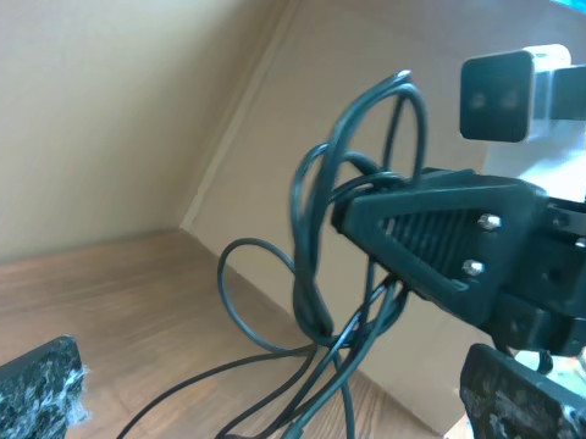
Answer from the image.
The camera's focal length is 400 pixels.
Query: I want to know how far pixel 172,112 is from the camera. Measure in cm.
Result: 78.9 centimeters
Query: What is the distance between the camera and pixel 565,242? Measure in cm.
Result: 17.2 centimeters
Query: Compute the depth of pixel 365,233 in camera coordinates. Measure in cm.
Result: 16.5 centimeters
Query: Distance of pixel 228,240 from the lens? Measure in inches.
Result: 39.8 inches
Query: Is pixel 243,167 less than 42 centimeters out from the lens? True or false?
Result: false
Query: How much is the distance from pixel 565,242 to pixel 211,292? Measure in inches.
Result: 30.6 inches
